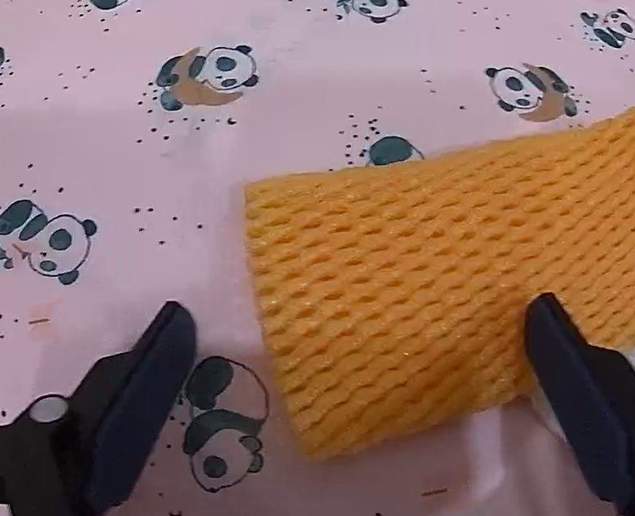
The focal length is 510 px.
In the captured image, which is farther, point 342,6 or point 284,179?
point 342,6

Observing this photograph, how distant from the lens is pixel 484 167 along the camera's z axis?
0.123m

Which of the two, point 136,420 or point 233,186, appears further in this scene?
point 233,186

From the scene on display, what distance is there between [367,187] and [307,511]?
0.262 ft

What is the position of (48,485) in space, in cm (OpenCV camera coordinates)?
(-3.9, 3.5, 6.2)

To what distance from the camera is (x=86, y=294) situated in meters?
0.127

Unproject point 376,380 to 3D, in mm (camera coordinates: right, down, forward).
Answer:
(13, 27, 110)

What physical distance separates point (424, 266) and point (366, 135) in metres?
0.057

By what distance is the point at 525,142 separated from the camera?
12.6cm

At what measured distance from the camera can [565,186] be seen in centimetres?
12.1

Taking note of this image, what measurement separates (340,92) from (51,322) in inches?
4.49

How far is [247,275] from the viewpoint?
13.3cm

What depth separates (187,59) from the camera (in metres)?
0.164

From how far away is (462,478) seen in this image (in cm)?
11.4

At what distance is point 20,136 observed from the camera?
14.6 centimetres

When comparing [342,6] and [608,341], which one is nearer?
[608,341]

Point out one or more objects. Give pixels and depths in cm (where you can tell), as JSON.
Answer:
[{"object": "orange foam fruit net", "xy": [479, 265]}, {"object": "worktop", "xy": [40, 123], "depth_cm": 14.9}]

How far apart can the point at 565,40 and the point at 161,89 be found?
0.538 ft
